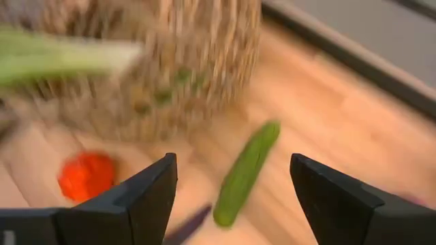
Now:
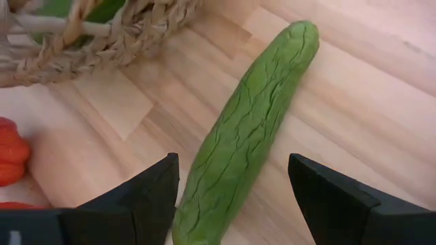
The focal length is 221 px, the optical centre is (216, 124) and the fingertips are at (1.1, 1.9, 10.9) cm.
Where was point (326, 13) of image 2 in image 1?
[286, 115]
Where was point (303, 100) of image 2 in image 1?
[272, 155]
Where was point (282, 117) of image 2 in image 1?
[262, 164]
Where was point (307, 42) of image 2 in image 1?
[275, 129]
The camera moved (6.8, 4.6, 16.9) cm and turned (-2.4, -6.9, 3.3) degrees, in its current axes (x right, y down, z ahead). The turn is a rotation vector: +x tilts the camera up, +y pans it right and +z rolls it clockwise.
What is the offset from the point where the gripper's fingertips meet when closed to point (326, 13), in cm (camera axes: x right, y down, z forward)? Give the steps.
Same point in image 1: (286, 115)
Lens distortion: small
Corrected for the turn = (286, 115) rotated by (2.4, 6.9, -3.3) degrees = (316, 100)
Parallax in y = 100 − 13 = 87 px
Pixels from centre = 100 − 124 = -24 px
Depth = (focal length × move down − pixels from centre × move ahead) / parallax = (221 × 4.6 − (-24) × 16.9) / 87 = (1016.6 − (-405.6)) / 87 = 1422.2 / 87 = 16.3 cm
Right of the camera = (x − centre x) × depth / focal length = (326 − 216) × 16.3 / 221 = 8.1 cm
Down from the camera = (y − centre y) × depth / focal length = (13 − 124) × 16.3 / 221 = -8.2 cm
From the fingertips = (right, down, depth) − fingertips = (8.1, -8.2, 16.3) − (1.1, 1.9, 10.9) = (7.0, -10.1, 5.4) cm
Between the fingers? no
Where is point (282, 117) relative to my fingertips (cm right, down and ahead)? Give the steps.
Same point in image 1: (262, 164)
Lens distortion: small
Corrected for the turn = (262, 164) rotated by (2.4, 6.9, -3.3) degrees = (292, 152)
Parallax in y = 152 − 117 = 35 px
Pixels from centre = 152 − 124 = 28 px
Depth = (focal length × move down − pixels from centre × move ahead) / parallax = (221 × 4.6 − 28 × 16.9) / 35 = (1016.6 − 473.2) / 35 = 543.4 / 35 = 15.5 cm
Right of the camera = (x − centre x) × depth / focal length = (282 − 216) × 15.5 / 221 = 4.6 cm
Down from the camera = (y − centre y) × depth / focal length = (117 − 124) × 15.5 / 221 = -0.5 cm
From the fingertips = (right, down, depth) − fingertips = (4.6, -0.5, 15.5) − (1.1, 1.9, 10.9) = (3.5, -2.4, 4.6) cm
Between the fingers? no
